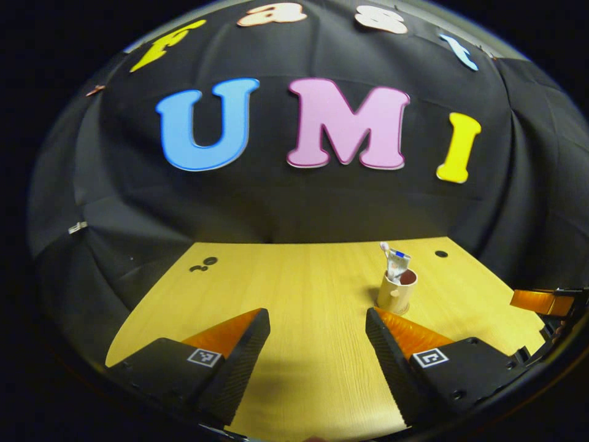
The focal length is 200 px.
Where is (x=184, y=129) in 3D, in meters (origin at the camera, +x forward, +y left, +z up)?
(0.449, 0.327, 0.297)

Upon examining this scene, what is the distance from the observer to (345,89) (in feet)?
1.252

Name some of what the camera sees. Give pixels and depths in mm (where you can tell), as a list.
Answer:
- cup [397,292]: 316 mm
- black cloth wall [320,202]: 573 mm
- toothpaste [399,261]

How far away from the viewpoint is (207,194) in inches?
22.55

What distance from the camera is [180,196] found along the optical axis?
57.3 cm

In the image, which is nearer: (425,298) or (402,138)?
(425,298)

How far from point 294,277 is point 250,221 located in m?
0.251

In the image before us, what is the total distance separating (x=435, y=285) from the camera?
0.409m

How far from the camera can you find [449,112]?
0.369 metres

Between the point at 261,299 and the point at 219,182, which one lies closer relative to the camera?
the point at 261,299

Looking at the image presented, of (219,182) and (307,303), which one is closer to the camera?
(307,303)

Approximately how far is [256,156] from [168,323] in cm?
53.0

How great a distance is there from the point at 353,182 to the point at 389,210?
0.169 meters

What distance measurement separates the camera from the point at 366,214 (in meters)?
0.586

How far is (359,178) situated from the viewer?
1.713 ft

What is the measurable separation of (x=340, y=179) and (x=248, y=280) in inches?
15.84

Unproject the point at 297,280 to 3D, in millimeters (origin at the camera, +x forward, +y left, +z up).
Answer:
(495, -6, -176)

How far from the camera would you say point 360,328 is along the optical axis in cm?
32.8
